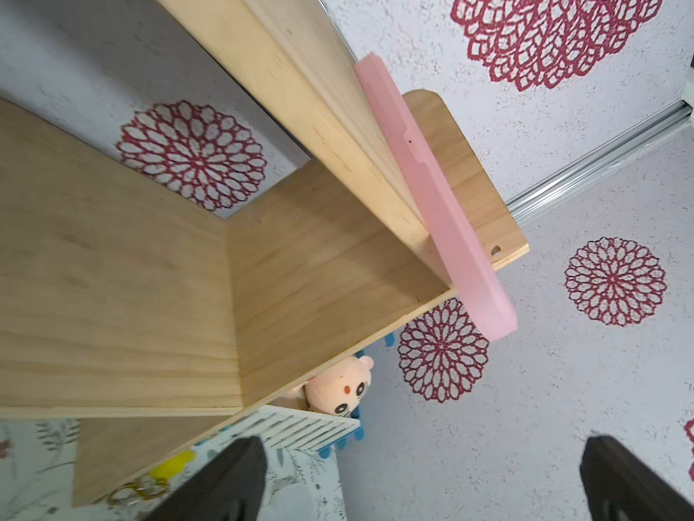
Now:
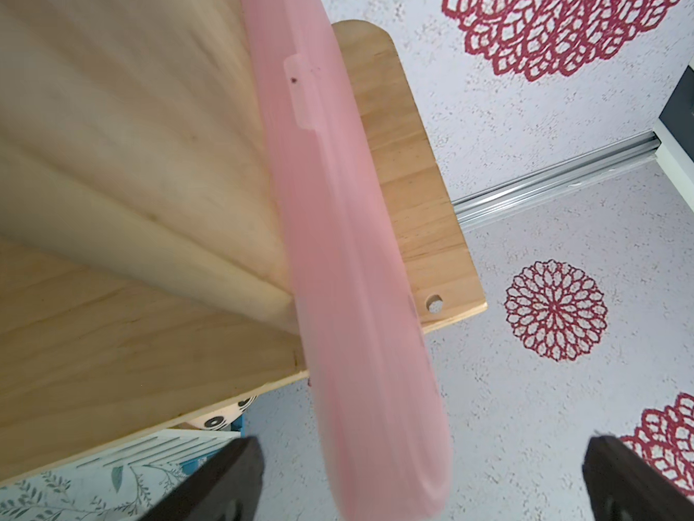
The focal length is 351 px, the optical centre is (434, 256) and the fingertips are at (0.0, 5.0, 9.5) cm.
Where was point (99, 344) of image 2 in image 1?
[303, 316]
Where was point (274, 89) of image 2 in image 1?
[400, 149]
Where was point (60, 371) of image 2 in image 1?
[285, 334]
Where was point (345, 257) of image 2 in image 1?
[450, 216]
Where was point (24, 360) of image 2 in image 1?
[263, 332]
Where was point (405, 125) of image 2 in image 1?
[459, 149]
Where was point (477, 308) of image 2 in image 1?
[523, 247]
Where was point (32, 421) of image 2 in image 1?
[277, 362]
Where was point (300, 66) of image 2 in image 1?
[410, 134]
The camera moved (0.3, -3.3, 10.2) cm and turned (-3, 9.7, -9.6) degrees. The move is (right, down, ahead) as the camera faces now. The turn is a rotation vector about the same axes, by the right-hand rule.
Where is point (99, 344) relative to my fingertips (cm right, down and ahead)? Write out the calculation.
Match in image 1: (303, 316)
Lens distortion: small
Without the rotation = (303, 316) rotated by (3, -9.7, 9.6) degrees = (224, 272)
Parallax in x = 224 - 99 = 125 px
Pixels from centre = 224 - 434 = -210 px
Depth = (focal length * move right - pixels from centre * move ahead) / parallax = (351 * 0.3 - (-210) * 10.2) / 125 = (105.3 - (-2142)) / 125 = 2247.3 / 125 = 18.0 cm
Right of the camera: about -17.2 cm
Down from the camera: about 4.2 cm
Offset = (right, down, depth) - fingertips = (-17.2, 4.2, 18.0) - (0.0, 5.0, 9.5) = (-17.2, -0.8, 8.5) cm
Would the fingertips close on that exact spot? no
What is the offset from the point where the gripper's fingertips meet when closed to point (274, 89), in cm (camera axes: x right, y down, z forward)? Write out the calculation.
Match in image 1: (400, 149)
Lens distortion: small
Without the rotation = (400, 149) rotated by (3, -9.7, 9.6) degrees = (359, 116)
Parallax in x = 359 - 274 = 85 px
Pixels from centre = 359 - 434 = -75 px
Depth = (focal length * move right - pixels from centre * move ahead) / parallax = (351 * 0.3 - (-75) * 10.2) / 85 = (105.3 - (-765)) / 85 = 870.3 / 85 = 10.2 cm
Right of the camera: about -4.6 cm
Down from the camera: about -4.6 cm
Offset = (right, down, depth) - fingertips = (-4.6, -4.6, 10.2) - (0.0, 5.0, 9.5) = (-4.6, -9.6, 0.7) cm
Would the fingertips close on that exact spot? no
